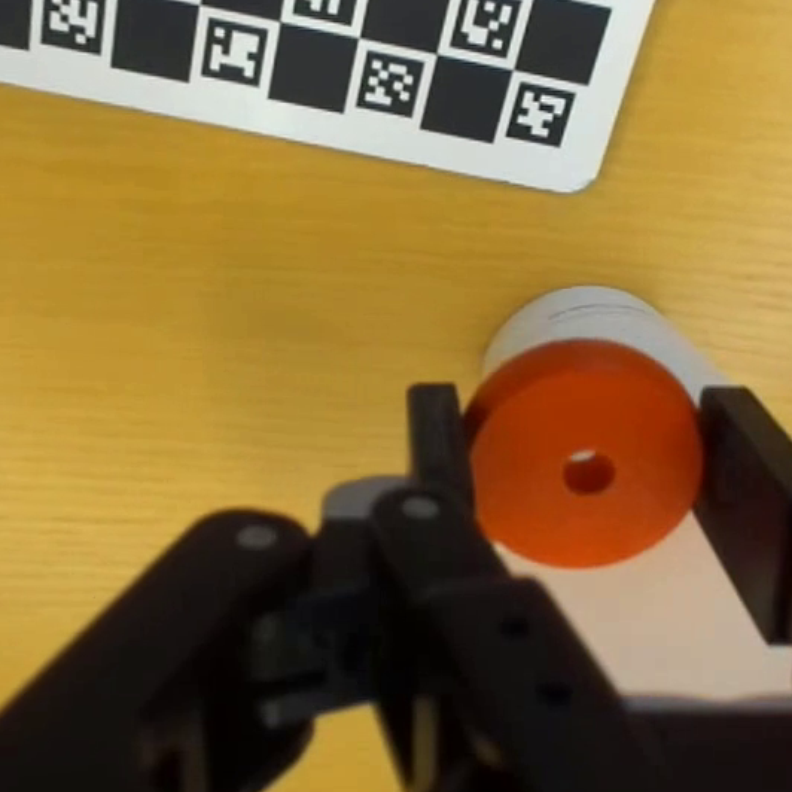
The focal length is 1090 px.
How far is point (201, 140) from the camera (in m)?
0.292
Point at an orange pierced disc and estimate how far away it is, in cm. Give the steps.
Pixel: (582, 425)
Endpoints: (573, 341), (599, 564)
Apparent size = sqrt((599 - 573)^2 + (564 - 341)^2) = 225 px
True size ≈ 3.6 cm
Depth = focal length * true size / apparent size = 1090 * 3.6 / 225 = 17.4 cm
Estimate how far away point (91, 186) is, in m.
0.296
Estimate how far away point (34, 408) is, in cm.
32.4
